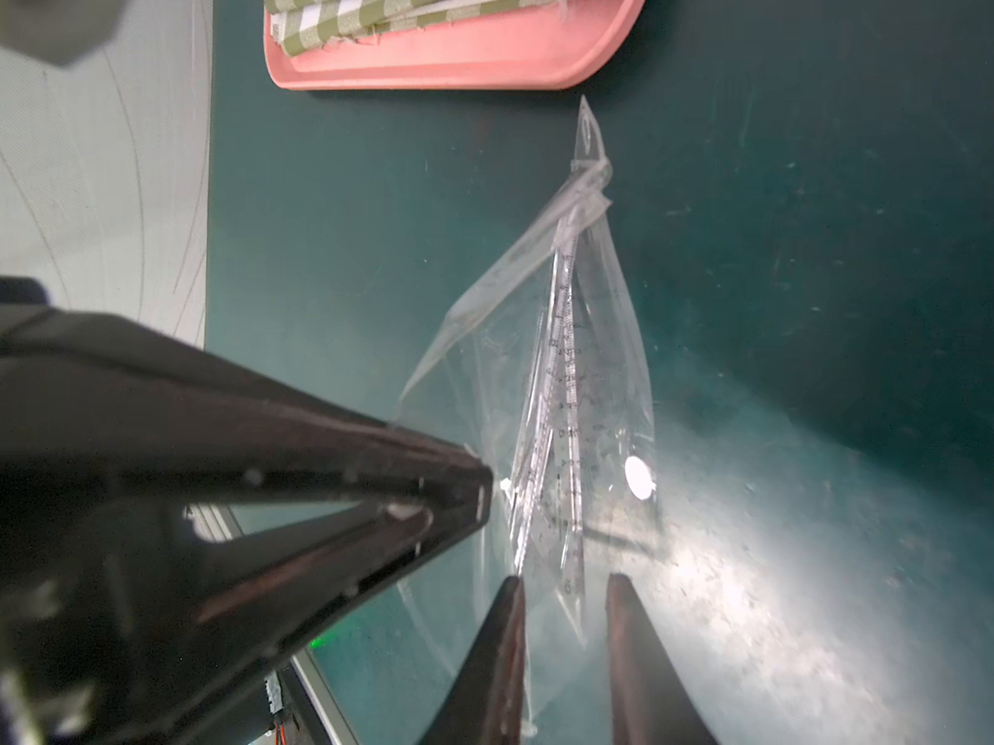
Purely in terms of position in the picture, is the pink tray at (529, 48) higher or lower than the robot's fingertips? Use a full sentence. The pink tray at (529, 48) is higher in the picture.
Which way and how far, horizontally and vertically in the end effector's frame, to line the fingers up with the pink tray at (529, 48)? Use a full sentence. The alignment correction needed for the pink tray at (529, 48) in the gripper frame is 12 millimetres to the left and 121 millimetres up.
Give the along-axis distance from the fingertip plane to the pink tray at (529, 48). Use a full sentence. Counting only the direction the gripper points, the pink tray at (529, 48) is ahead of the jaw tips by 151 millimetres.
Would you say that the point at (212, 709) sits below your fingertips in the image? Yes.
